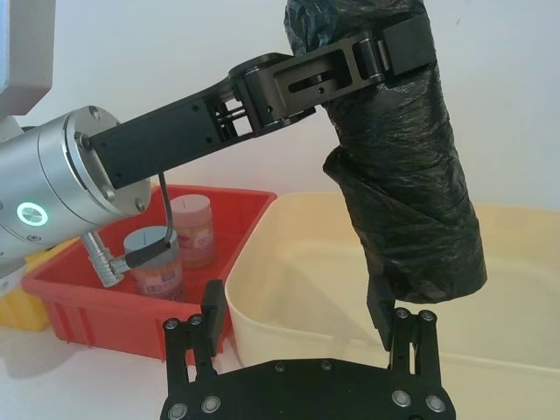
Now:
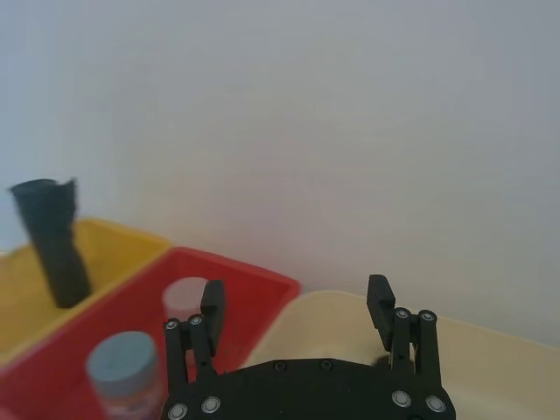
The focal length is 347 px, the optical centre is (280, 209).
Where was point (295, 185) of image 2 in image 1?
hidden
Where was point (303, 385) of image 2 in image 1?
on the gripper
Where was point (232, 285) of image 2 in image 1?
[217, 207]
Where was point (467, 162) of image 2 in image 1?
hidden
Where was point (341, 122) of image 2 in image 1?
hidden
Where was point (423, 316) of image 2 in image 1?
on the gripper
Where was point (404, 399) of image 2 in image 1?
on the gripper
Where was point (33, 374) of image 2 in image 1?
[65, 273]
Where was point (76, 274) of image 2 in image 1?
hidden
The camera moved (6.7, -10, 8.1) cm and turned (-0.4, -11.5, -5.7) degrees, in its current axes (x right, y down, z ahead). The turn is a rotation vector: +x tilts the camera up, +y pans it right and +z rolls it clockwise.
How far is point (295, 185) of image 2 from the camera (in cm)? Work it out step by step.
Same point in image 1: hidden, so can't triangulate
Estimated depth ≈ 41.0 cm
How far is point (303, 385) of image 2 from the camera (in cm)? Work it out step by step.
Same point in image 1: it moves with the camera, so can't triangulate
Estimated depth ≈ 10.4 cm
